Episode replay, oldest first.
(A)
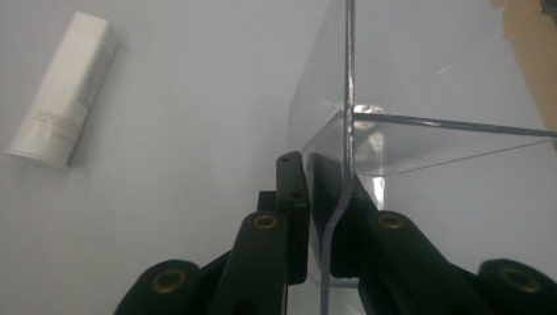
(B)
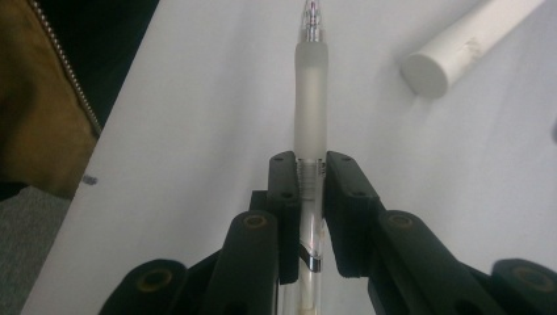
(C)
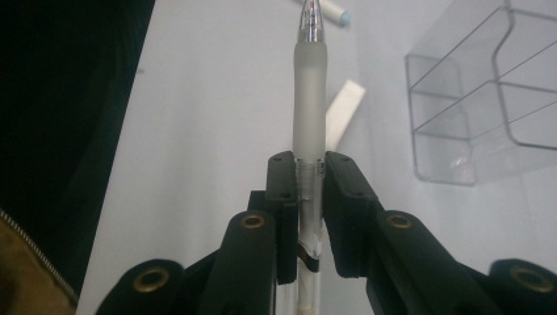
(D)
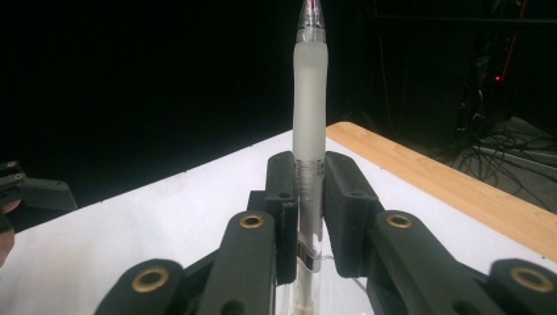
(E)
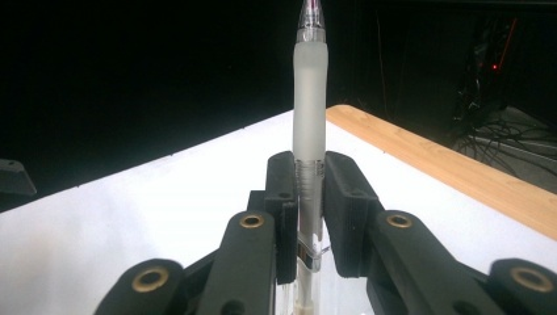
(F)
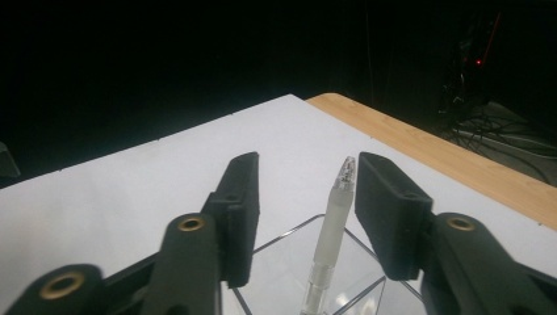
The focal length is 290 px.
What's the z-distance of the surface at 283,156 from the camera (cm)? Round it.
38 centimeters

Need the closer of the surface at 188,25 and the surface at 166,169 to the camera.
The surface at 166,169

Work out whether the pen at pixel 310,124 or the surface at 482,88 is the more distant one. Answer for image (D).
The surface at 482,88

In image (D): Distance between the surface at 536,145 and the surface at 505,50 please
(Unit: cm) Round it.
58 centimeters

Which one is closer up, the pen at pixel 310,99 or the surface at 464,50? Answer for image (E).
The pen at pixel 310,99

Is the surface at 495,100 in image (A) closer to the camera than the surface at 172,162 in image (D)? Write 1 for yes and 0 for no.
1

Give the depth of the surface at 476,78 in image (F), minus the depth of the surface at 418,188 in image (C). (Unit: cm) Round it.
152 centimeters

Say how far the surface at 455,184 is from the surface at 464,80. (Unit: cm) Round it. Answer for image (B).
6 centimeters

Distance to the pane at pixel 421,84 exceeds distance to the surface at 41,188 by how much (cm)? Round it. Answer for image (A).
7 centimeters

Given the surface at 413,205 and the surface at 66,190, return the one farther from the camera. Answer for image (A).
The surface at 413,205

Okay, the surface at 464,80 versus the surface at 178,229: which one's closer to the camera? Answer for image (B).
The surface at 178,229

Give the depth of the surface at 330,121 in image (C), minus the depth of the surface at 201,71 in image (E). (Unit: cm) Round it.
-48 centimeters

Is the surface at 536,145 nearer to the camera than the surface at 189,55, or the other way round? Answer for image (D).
The surface at 189,55

